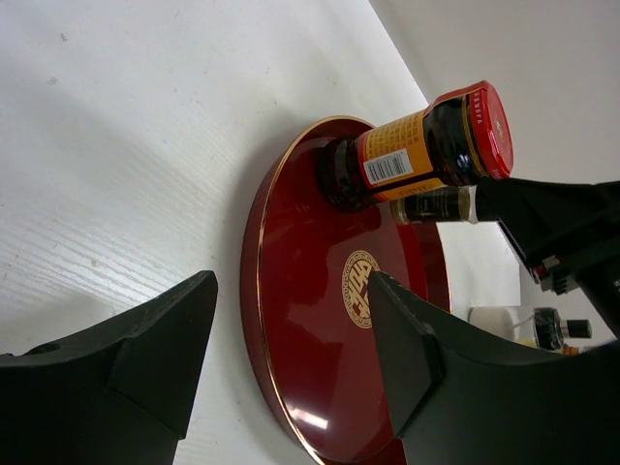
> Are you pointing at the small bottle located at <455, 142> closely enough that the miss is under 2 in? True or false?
False.
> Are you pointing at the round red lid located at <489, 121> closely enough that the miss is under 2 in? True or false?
False.
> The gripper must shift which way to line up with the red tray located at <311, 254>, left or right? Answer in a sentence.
The red tray located at <311, 254> is positioned to the gripper's right.
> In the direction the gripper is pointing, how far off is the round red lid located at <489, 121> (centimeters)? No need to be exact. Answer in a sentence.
The remaining forward travel before the fingers are even with the round red lid located at <489, 121> is 12 cm.
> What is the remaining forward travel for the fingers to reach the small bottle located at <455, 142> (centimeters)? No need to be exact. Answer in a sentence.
Looking down the gripper's axis, the fingertips are behind the small bottle located at <455, 142> by 12 cm.
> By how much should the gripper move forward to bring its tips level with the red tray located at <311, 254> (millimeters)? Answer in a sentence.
Along the gripper's pointing direction, the red tray located at <311, 254> lies ahead of the fingertips by 93 mm.
